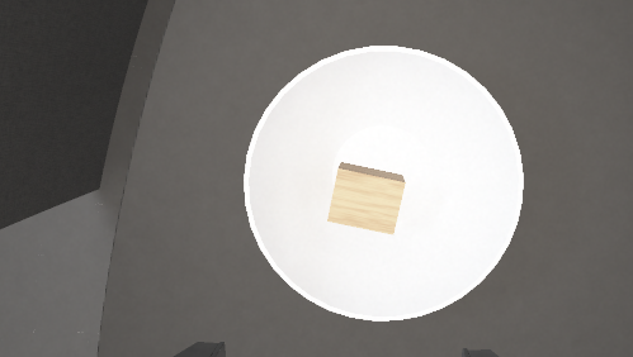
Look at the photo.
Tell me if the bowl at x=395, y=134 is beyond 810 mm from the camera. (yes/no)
no
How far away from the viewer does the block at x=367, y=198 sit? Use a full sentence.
The block at x=367, y=198 is at a depth of 34.7 cm.
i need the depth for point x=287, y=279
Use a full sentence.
The camera sees point x=287, y=279 at a depth of 34.1 cm.
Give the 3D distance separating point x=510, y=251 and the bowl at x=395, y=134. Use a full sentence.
The Euclidean distance from point x=510, y=251 to the bowl at x=395, y=134 measures 12.1 cm.
